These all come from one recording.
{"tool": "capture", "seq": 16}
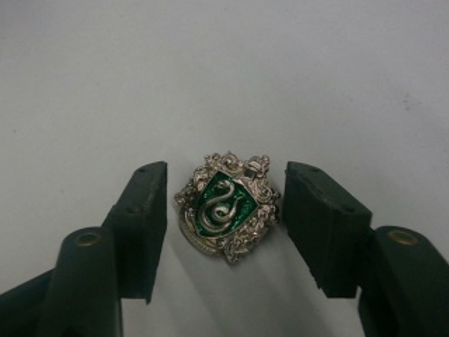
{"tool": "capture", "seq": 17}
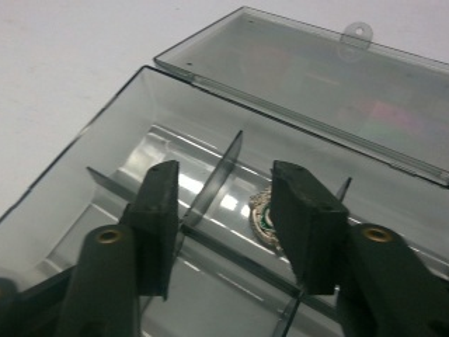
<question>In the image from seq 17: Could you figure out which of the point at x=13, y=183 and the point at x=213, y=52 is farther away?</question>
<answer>The point at x=213, y=52</answer>
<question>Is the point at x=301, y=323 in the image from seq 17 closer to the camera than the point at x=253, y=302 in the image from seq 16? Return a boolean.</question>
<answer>False</answer>
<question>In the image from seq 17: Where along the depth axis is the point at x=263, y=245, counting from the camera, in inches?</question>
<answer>6.4 inches</answer>
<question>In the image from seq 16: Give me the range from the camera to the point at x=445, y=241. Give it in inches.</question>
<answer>4.2 inches</answer>
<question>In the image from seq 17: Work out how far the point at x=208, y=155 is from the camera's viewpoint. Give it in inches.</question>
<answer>7.5 inches</answer>
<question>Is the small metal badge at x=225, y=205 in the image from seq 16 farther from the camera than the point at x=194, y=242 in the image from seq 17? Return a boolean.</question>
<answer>False</answer>
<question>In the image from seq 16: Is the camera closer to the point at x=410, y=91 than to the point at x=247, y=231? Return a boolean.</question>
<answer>False</answer>
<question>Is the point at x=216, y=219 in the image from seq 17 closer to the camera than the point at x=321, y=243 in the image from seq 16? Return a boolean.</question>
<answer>False</answer>
